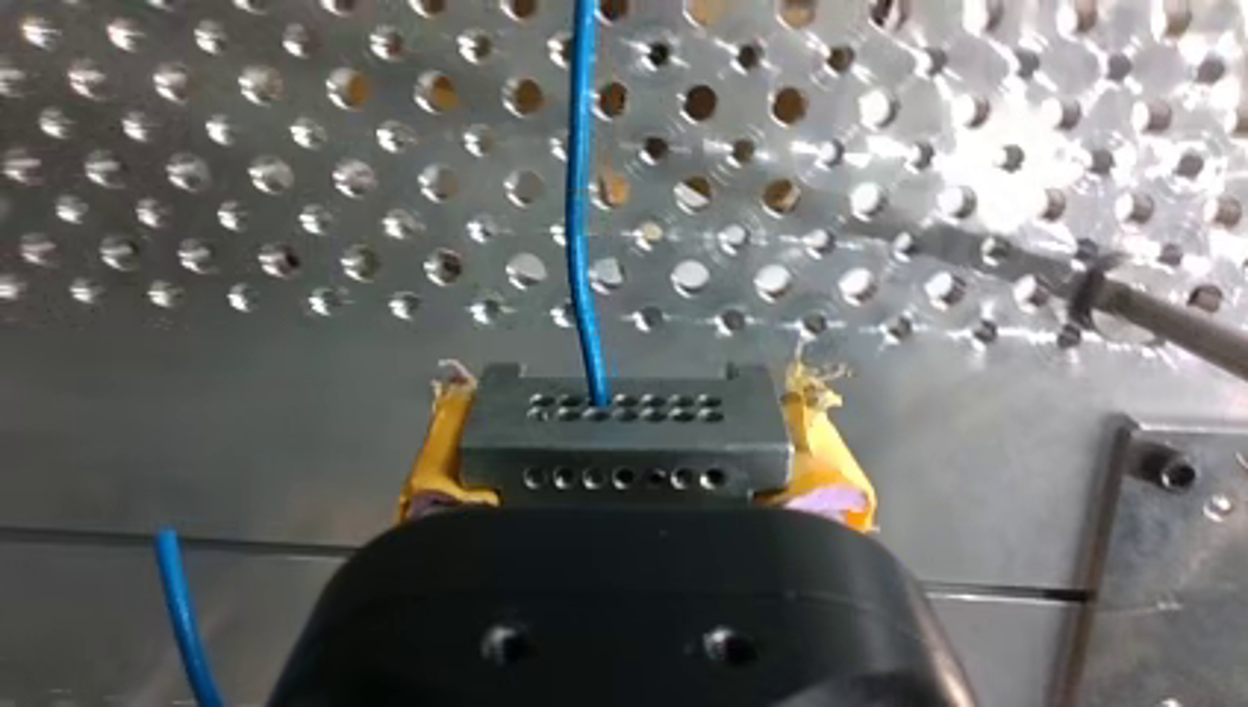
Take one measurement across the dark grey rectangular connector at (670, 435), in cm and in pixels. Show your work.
True size ~ 4.4 cm
Edges: (463, 435), (787, 435)
Size in the image = 787 - 463 = 324 px
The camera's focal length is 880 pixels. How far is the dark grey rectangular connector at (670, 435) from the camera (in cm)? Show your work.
Depth = focal length * true size / size in the image = 880 * 4.4 / 324 = 12.0 cm
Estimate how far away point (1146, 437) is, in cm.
21.5
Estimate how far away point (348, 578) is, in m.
0.082
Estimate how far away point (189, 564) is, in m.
0.245
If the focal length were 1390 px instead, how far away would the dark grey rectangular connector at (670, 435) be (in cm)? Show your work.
Depth = focal length * true size / size in the image = 1390 * 4.4 / 324 = 18.9 cm
